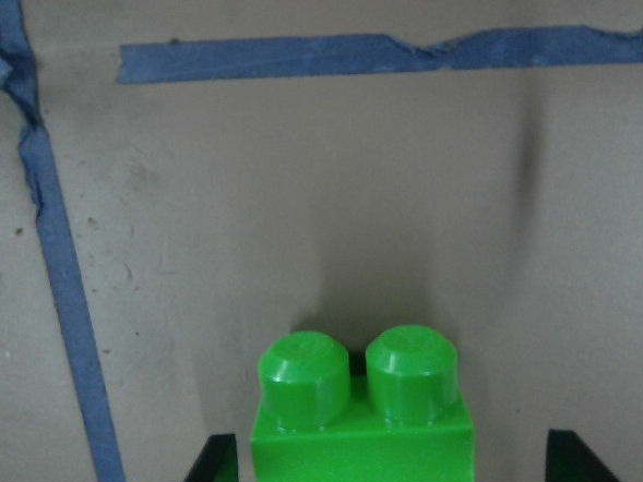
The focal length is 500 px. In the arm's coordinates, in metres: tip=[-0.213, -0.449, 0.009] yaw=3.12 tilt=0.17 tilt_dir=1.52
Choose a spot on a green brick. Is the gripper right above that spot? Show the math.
Green brick: pixel (362, 458)
Where the gripper would land: (390, 447)
Gap right in the picture ≈ -0.009 m
Gap up in the picture ≈ 0.007 m, ignoring height (the point only appears below the landing spot because of the viewpoint)
Picture right, in the arm's axes = (cos(yaw), sin(yaw)) = (cos(3.12), sin(3.12)) = (-1.000, 0.022)
Picture up, in the arm's axes = (-sin(yaw), cos(yaw)) = (-0.022, -1.000)
Move = gap right * picture right + gap up * picture up = -0.009 * (-1.000, 0.022) + 0.007 * (-0.022, -1.000) = (0.009, -0.007) m
Goal = tip + move = (-0.213, -0.449) + (0.009, -0.007) = (-0.204, -0.456) m
Distance to move = sqrt(0.009^2 + (-0.007)^2) = 0.011 m
Lined up (within 0.02 m)? 0.011 < 0.02, so yes
